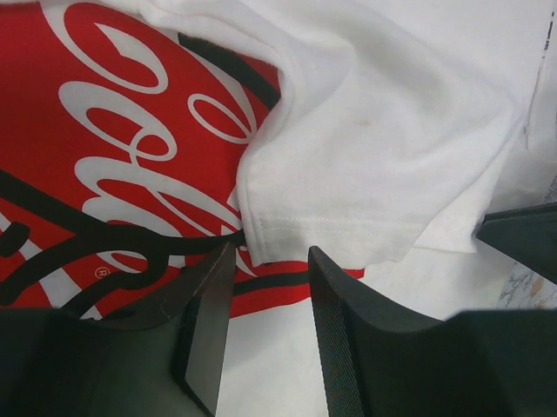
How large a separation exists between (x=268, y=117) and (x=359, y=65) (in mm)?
53

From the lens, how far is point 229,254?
5.43 inches

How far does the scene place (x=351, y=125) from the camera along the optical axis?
0.157 metres

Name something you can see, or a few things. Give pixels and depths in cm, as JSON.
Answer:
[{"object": "sleeve hem", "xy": [348, 230], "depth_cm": 16.4}]

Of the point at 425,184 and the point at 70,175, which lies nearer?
the point at 70,175

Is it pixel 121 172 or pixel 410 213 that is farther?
pixel 410 213

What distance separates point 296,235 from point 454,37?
138 mm

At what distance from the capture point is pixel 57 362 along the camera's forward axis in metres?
0.035

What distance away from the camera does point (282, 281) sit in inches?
6.70

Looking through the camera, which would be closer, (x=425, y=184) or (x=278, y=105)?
(x=278, y=105)

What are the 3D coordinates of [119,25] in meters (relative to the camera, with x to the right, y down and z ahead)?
(-0.050, -0.061, 0.110)

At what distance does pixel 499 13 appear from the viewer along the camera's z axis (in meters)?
0.192

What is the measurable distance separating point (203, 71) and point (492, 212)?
0.746ft

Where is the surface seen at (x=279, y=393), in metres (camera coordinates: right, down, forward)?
(0.005, 0.104, 0.194)

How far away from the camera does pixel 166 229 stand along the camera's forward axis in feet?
0.443

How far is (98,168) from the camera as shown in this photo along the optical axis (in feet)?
0.386

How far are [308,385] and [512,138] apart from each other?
20.5 centimetres

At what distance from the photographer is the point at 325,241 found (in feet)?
0.534
